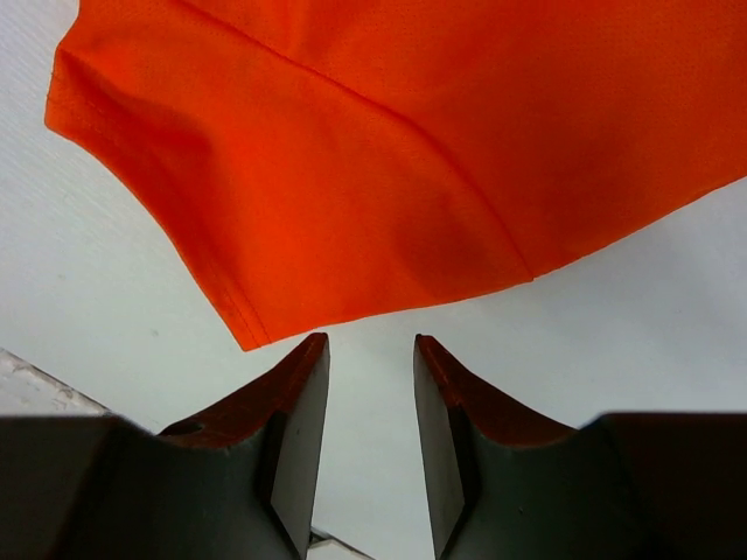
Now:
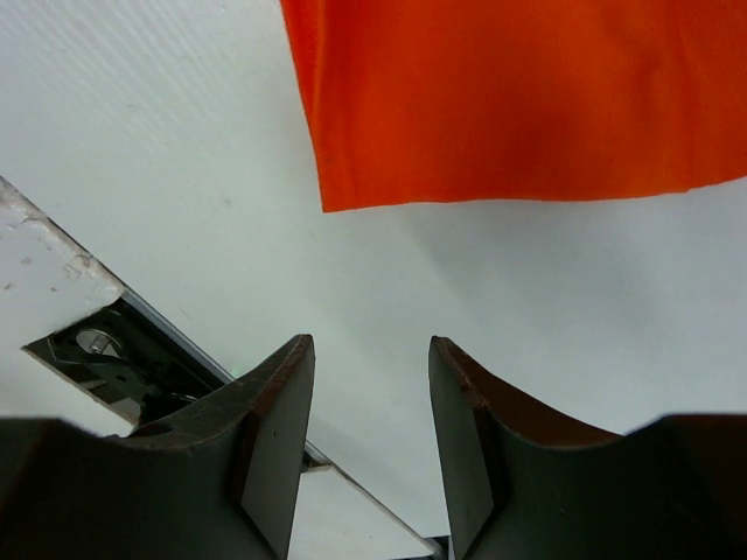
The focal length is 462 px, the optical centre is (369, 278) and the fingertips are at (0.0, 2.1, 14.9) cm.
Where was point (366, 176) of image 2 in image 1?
[269, 317]
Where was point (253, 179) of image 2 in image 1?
[169, 314]
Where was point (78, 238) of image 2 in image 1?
[57, 377]
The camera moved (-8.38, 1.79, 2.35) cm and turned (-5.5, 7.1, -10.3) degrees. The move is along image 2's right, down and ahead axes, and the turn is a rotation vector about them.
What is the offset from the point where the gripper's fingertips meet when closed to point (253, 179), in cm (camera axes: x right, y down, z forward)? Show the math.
Match in image 1: (169, 314)
Lens distortion: small
Without the rotation = (169, 314) rotated by (5.5, -7.1, 10.3) degrees = (97, 227)
Shift in x = 97 - 253 = -156 px
Pixels from centre = 97 - 369 = -272 px
Depth = (focal length * move right - pixels from centre * move ahead) / shift = (462 * (-8.38) - (-272) * 2.35) / (-156) = (-3871.56 - (-639.2)) / (-156) = -3232.36 / (-156) = 20.7 cm
Right of the camera = (x - centre x) * depth / focal length = (253 - 369) * 20.7 / 462 = -5.2 cm
Down from the camera = (y - centre y) * depth / focal length = (179 - 278) * 20.7 / 462 = -4.4 cm
From the fingertips = (right, down, depth) - fingertips = (-5.2, -4.4, 20.7) - (0.0, 2.1, 14.9) = (-5.2, -6.5, 5.8) cm
Between the fingers? no
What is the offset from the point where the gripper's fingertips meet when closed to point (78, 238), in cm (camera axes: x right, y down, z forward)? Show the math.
Match in image 1: (57, 377)
Lens distortion: small
Without the rotation = (57, 377) rotated by (5.5, -7.1, 10.3) degrees = (-41, 272)
Shift in x = -41 - 78 = -119 px
Pixels from centre = -41 - 369 = -410 px
Depth = (focal length * move right - pixels from centre * move ahead) / shift = (462 * (-8.38) - (-410) * 2.35) / (-119) = (-3871.56 - (-963.5)) / (-119) = -2908.06 / (-119) = 24.4 cm
Right of the camera ≈ -15.5 cm
Down from the camera ≈ -2.1 cm
From the fingertips = (right, down, depth) - fingertips = (-15.5, -2.1, 24.4) - (0.0, 2.1, 14.9) = (-15.5, -4.2, 9.5) cm
Between the fingers? no
